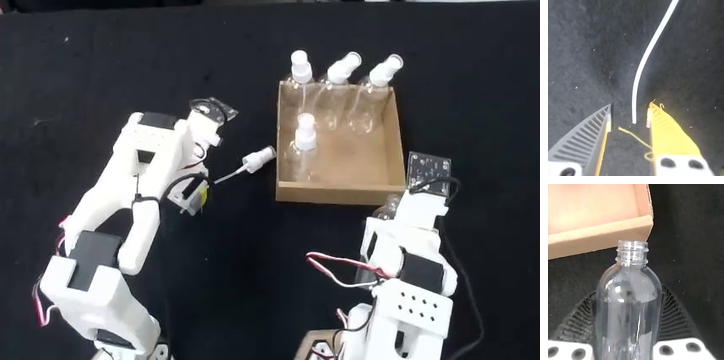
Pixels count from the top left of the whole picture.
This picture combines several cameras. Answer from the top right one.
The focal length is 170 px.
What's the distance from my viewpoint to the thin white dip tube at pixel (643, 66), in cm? 12.7 centimeters
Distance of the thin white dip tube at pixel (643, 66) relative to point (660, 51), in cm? 1.6 centimeters
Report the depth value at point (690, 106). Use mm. 149 millimeters
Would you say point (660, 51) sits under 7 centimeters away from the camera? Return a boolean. false
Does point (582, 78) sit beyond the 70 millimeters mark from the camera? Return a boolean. true
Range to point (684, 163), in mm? 75 millimeters
